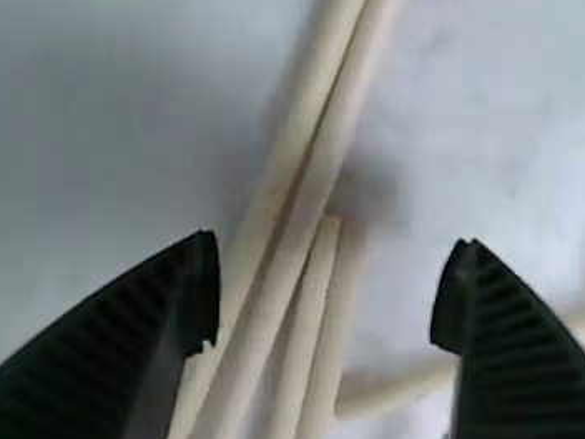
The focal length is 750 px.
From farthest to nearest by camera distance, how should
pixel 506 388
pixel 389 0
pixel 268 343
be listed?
pixel 268 343
pixel 389 0
pixel 506 388

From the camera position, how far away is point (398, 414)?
6.23 inches

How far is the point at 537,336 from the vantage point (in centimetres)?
10.6

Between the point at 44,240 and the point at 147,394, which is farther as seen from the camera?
the point at 44,240

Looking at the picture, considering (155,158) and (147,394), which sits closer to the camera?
(147,394)

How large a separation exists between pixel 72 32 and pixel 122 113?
17 millimetres

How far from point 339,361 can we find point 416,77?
59mm

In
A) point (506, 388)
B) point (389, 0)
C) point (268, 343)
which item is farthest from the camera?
point (268, 343)

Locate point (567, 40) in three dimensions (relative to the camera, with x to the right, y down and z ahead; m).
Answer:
(0.046, -0.030, 0.130)

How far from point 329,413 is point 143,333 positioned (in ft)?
0.205

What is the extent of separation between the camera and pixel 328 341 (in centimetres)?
15.3

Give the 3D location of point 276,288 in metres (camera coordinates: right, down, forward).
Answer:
(-0.003, 0.013, 0.149)

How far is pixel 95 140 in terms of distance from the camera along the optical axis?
141mm

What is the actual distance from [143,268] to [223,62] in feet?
0.132

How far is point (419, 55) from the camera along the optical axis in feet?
0.434

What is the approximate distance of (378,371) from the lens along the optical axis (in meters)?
0.155

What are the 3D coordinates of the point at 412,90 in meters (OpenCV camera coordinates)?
(0.021, -0.023, 0.135)

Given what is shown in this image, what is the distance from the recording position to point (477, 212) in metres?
0.142

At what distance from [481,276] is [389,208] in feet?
0.090

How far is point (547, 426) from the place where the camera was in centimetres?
9.1

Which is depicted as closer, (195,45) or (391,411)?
(195,45)

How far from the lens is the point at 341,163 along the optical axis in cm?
14.0
